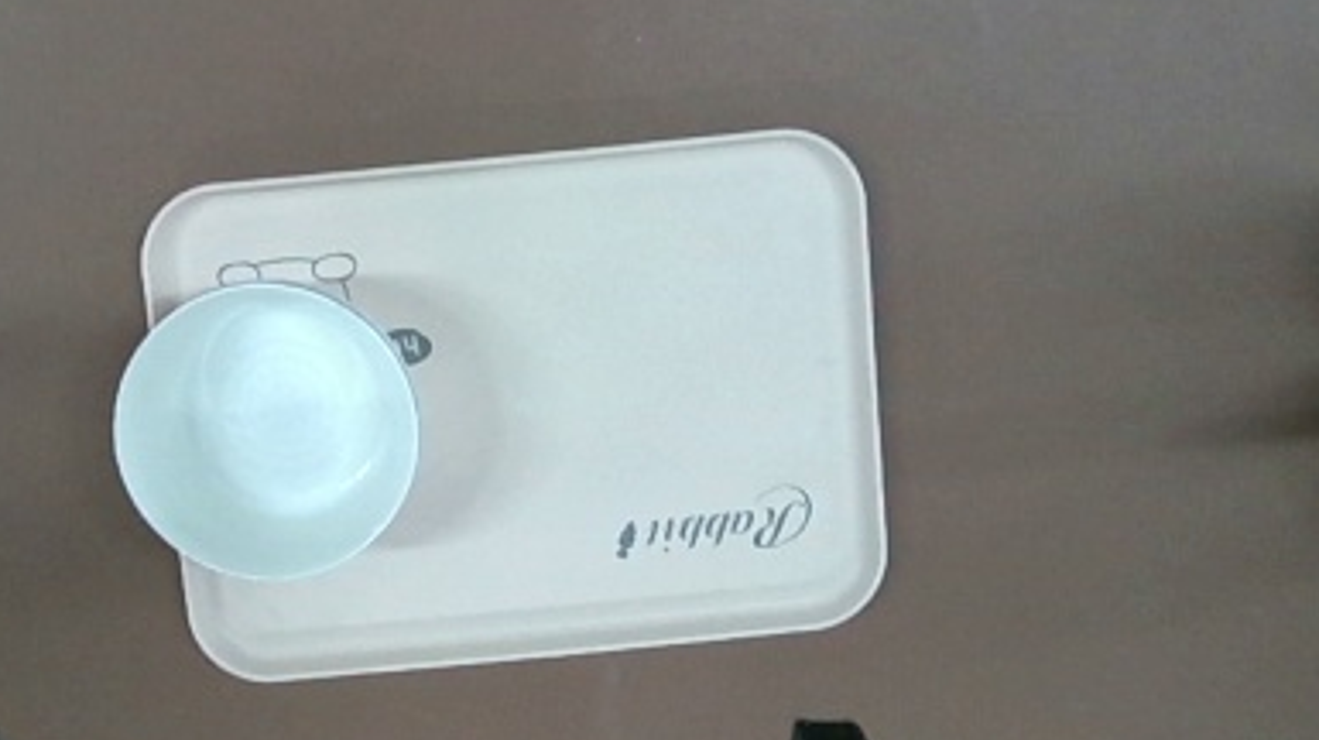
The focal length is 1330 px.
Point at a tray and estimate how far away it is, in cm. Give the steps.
Location: (632, 327)
Opposite edges: (496, 158), (545, 656)
Size in the image = √((545 - 496)² + (656 - 158)²) = 500 px
Physical size ≈ 22.1 cm
Depth = focal length · physical size / size in the image = 1330 · 22.1 / 500 = 58.8 cm
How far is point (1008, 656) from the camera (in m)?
0.591
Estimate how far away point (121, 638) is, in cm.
58.8
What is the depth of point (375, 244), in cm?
56.5
